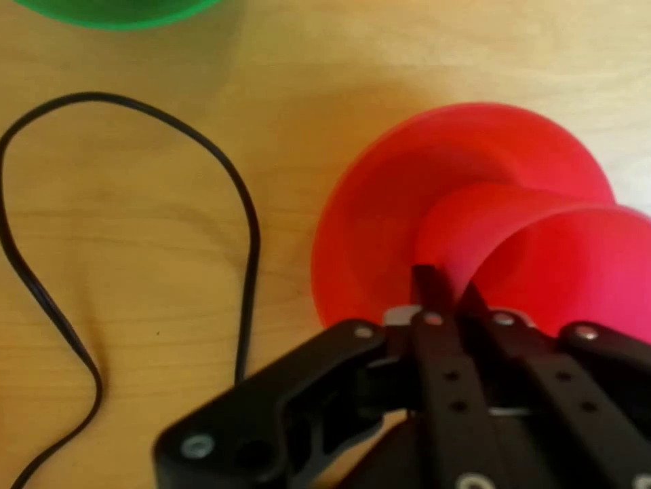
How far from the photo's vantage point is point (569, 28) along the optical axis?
214 mm

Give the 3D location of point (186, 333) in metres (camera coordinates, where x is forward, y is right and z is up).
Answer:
(0.243, -0.067, -0.043)

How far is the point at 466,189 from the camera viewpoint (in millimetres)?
217

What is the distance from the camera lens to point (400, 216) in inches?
9.04

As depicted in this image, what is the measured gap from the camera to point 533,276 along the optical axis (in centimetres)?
22.0

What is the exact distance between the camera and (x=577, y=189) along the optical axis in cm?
20.1

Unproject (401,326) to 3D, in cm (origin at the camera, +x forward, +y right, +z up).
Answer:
(13.2, 2.0, -2.2)

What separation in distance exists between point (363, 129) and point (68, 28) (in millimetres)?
127

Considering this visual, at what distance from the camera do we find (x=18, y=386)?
0.25 meters

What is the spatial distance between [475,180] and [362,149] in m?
0.05

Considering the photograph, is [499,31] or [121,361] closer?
[499,31]

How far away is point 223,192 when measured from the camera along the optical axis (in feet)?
0.74

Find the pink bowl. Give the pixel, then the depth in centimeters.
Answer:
[367,217], 22.8 centimeters

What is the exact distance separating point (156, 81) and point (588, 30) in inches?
7.41

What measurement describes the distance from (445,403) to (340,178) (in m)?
0.15

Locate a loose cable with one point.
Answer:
(251, 245)

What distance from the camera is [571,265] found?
0.20m

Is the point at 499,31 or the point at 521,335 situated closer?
the point at 521,335

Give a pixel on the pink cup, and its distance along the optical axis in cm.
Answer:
[577, 272], 19.9 cm

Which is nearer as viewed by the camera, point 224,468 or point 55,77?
point 224,468
